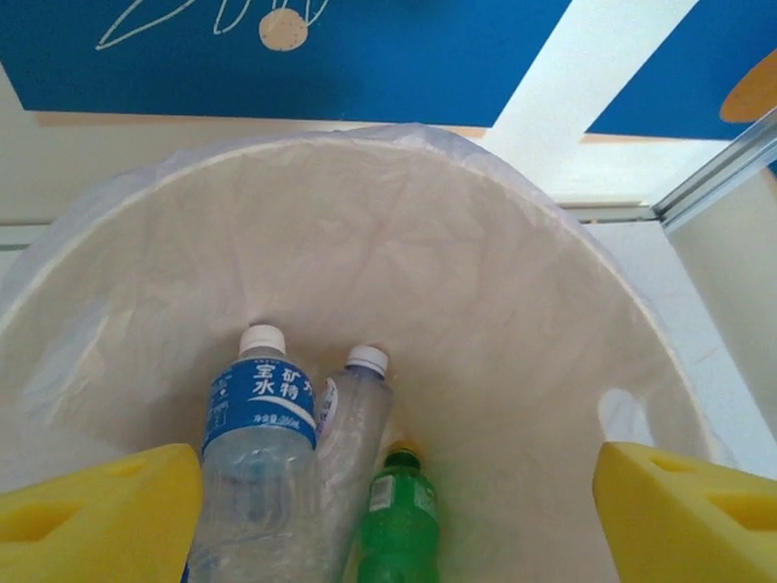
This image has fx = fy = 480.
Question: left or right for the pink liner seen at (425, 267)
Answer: With the gripper as reference, the pink liner seen at (425, 267) sits to the right.

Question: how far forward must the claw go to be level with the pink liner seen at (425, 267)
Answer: Ignoring sideways offset, the pink liner seen at (425, 267) is ahead of the fingertips along the approach axis by 19.4 cm.

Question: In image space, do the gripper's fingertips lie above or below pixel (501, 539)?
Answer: The gripper's fingertips appear above pixel (501, 539) in the shot.

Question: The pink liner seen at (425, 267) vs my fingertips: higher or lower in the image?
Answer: In the image, the pink liner seen at (425, 267) appears higher than the fingertips.

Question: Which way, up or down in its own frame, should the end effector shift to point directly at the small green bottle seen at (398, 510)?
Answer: To aim directly at the small green bottle seen at (398, 510), the end effector must shift, in its own frame, down.

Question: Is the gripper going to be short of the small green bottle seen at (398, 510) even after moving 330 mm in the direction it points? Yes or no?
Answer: No.

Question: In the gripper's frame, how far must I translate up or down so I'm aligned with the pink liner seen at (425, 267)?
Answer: The gripper's vertical error to the pink liner seen at (425, 267), expressed in its own frame, is 3.9 cm down.

